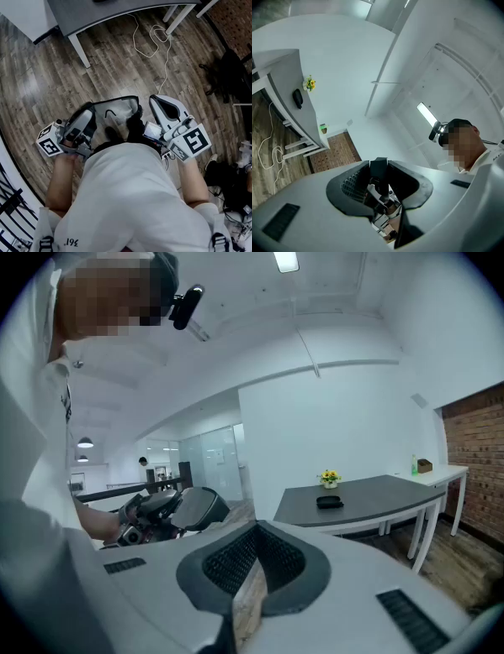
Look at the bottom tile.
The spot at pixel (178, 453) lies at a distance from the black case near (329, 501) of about 4778 mm.
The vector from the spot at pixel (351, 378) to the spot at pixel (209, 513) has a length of 1745 mm.
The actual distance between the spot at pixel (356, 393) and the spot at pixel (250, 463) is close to 1451 mm.
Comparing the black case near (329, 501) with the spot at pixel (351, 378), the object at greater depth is the spot at pixel (351, 378).
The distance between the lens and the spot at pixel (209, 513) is 131 mm.
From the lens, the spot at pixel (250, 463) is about 1500 mm away.
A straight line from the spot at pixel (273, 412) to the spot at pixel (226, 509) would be 1394 mm long.
